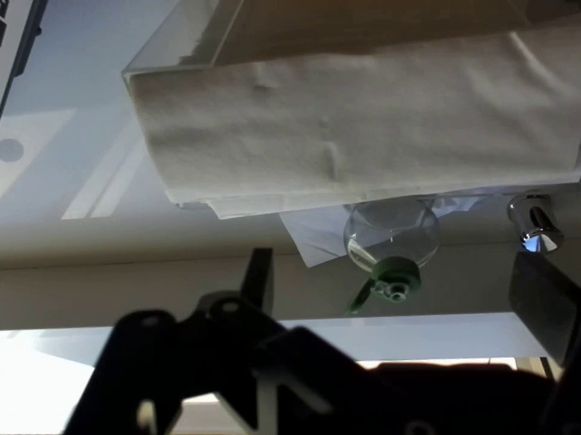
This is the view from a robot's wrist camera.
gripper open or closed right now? It looks open, with the two dark fingers well apart.
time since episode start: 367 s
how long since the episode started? It's been 367 s since the episode started.
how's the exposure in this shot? It's uneven, with a blown-out bright patch at the lower left and a very dark gripper.
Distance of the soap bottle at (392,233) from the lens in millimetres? around 288 mm
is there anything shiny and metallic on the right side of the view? Yes, there's a shiny chrome piece on the right.
